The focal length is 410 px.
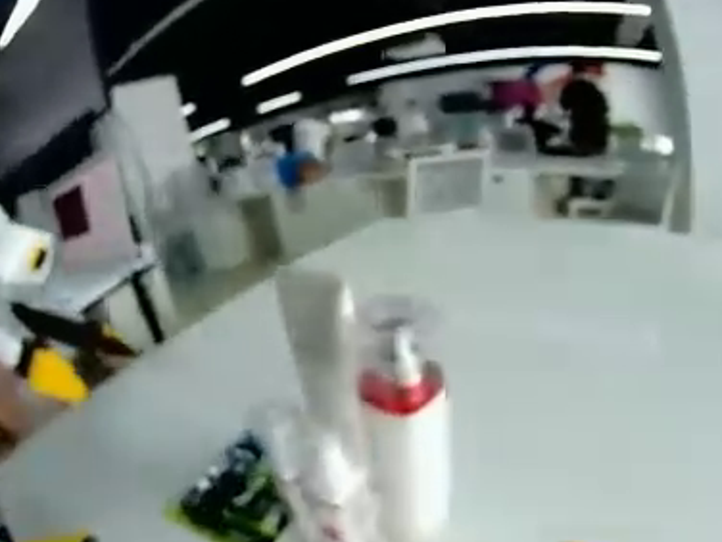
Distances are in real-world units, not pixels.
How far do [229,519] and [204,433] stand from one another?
0.464ft

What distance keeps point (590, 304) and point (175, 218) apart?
4.08 m

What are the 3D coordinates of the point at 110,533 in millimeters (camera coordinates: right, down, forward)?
(-223, 225, 255)

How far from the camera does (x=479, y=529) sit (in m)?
0.23

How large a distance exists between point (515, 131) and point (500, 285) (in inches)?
152.27

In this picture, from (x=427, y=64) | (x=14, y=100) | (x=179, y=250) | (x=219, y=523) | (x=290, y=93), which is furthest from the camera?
(x=290, y=93)

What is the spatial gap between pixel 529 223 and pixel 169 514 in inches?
37.85

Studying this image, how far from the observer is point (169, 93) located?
4085 mm

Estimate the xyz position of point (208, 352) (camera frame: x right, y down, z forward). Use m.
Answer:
(-0.234, 0.121, 0.586)

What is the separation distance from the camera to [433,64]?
412.8cm

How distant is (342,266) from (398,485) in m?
0.67

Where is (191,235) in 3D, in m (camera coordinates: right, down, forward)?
(-1.606, -0.392, 3.678)

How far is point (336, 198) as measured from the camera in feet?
9.05

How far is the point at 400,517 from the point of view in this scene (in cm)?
22.0

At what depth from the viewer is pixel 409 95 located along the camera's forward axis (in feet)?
14.28

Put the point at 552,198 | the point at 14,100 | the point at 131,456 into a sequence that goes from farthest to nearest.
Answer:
the point at 552,198, the point at 14,100, the point at 131,456

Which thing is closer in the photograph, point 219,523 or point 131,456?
point 219,523

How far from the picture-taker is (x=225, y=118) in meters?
4.77

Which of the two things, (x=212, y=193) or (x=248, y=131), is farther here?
(x=248, y=131)

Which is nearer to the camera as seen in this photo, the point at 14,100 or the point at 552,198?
the point at 14,100

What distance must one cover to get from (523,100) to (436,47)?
1084 millimetres

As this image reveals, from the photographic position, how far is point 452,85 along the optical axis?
4179 millimetres

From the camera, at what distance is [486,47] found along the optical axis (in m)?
3.87
